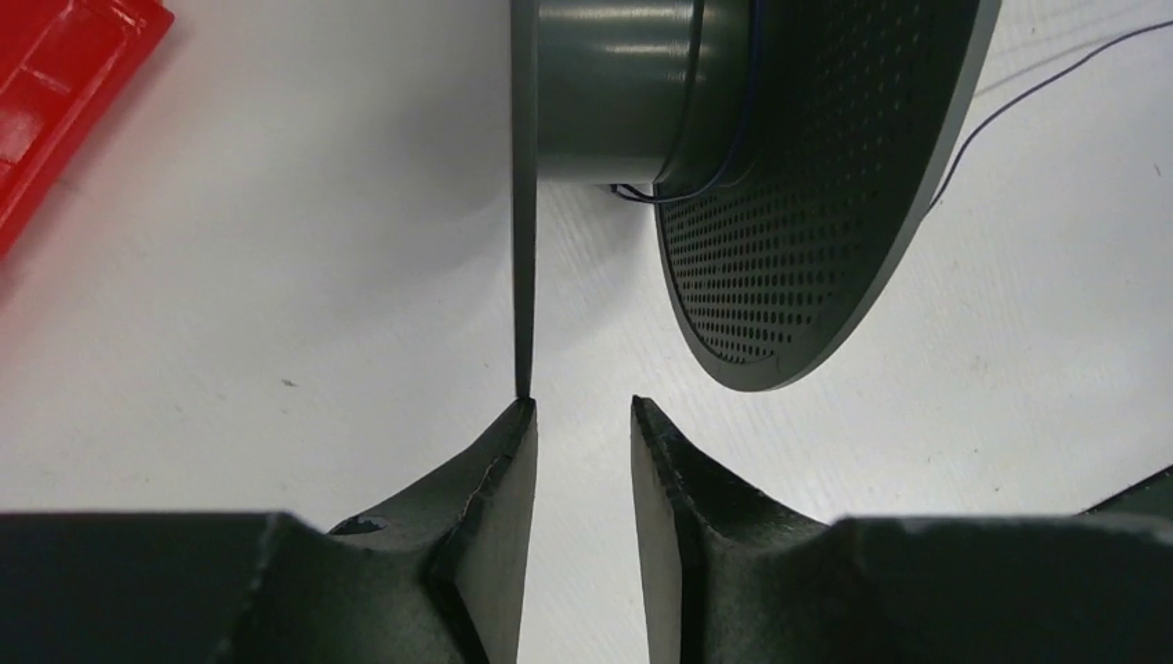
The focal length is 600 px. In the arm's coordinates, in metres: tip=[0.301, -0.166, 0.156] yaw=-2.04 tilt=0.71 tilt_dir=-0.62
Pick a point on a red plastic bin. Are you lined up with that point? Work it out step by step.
Red plastic bin: pixel (75, 42)
Spot straight below the gripper: (555, 328)
Error right in the image ~ -0.162 m
Error up in the image ~ 0.106 m
Image right, in the arm's axes = (cos(yaw), sin(yaw)) = (cos(-2.04), sin(-2.04)) = (-0.452, -0.892)
Image up, in the arm's axes = (-sin(yaw), cos(yaw)) = (0.892, -0.452)
Move = error right * image right + error up * image up = -0.162 * (-0.452, -0.892) + 0.106 * (0.892, -0.452) = (0.168, 0.097) m
Target = tip + move = (0.301, -0.166) + (0.168, 0.097) = (0.469, -0.069) m
Length of the move = sqrt(0.168**2 + 0.097**2) = 0.194 m
Lined up (within 0.02 m)? 0.194 >= 0.02, so no
